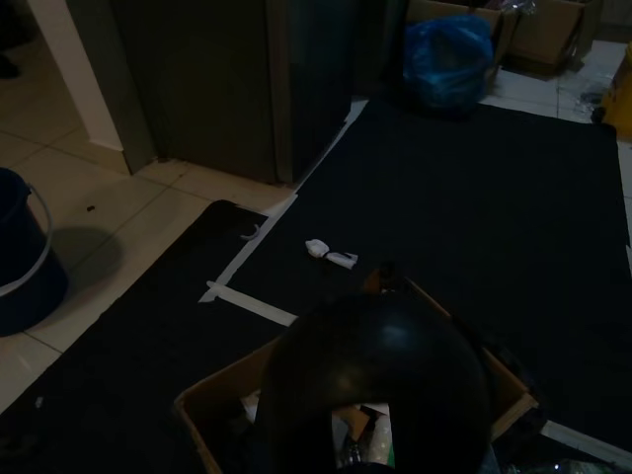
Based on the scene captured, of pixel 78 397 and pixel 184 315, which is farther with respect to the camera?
pixel 184 315

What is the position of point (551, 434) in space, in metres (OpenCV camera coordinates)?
(0.397, 0.344, 0.670)

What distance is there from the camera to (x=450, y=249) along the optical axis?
98.5cm

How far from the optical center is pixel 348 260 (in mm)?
952

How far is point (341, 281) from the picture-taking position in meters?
0.919

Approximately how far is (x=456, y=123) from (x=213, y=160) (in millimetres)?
842

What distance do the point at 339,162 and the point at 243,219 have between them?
369mm

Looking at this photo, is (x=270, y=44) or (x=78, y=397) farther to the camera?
(x=270, y=44)

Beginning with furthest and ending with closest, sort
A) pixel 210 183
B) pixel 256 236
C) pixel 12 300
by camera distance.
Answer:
pixel 210 183 > pixel 256 236 > pixel 12 300

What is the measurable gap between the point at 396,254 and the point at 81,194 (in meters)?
0.909

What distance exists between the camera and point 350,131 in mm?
1369

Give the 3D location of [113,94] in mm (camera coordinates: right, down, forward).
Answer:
(-549, -371, 1065)

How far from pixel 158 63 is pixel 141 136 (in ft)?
0.825

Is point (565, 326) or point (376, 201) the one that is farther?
point (376, 201)

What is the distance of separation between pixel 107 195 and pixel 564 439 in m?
1.220

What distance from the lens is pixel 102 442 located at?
0.678 meters

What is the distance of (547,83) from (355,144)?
3.027ft

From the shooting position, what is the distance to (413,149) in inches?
50.80

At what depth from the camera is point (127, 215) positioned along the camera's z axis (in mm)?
1086

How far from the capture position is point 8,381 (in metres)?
0.760

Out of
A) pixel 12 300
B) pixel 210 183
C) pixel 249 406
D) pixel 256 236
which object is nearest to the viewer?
pixel 249 406

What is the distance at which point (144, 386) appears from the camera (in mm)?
749

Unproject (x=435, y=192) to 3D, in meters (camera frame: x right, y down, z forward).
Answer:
(0.337, -0.117, 1.142)
